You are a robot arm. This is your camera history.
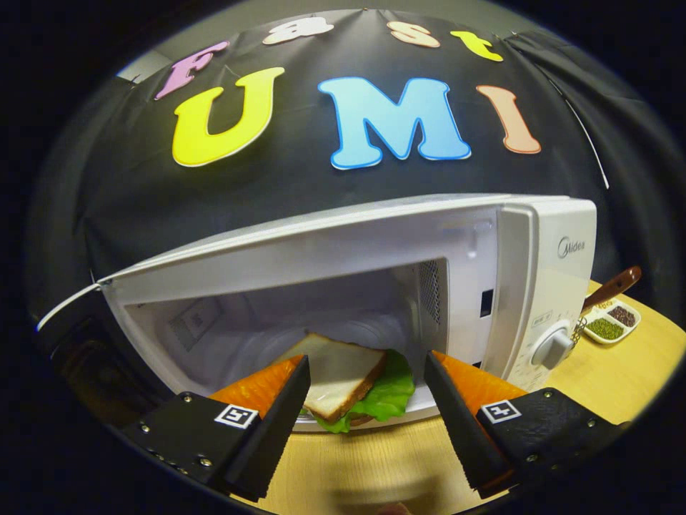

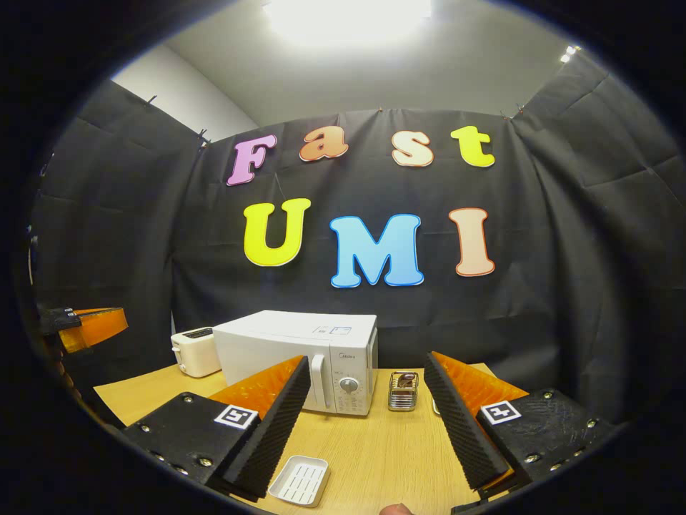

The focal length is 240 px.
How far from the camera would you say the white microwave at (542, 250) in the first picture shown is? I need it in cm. 8.5 cm
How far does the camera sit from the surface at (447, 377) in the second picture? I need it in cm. 10.1 cm
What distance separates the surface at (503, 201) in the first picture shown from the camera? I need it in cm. 10.2 cm
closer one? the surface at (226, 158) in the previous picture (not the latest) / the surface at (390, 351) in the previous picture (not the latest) The surface at (390, 351) in the previous picture (not the latest)
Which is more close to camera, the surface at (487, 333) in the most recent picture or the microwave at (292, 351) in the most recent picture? The microwave at (292, 351) in the most recent picture
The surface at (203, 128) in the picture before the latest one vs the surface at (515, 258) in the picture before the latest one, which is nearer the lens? The surface at (515, 258) in the picture before the latest one
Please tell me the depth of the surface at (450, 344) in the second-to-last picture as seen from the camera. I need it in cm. 13.5 cm
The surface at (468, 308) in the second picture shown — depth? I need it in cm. 72.7 cm
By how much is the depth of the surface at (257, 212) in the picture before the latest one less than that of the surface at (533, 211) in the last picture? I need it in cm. 23.2 cm
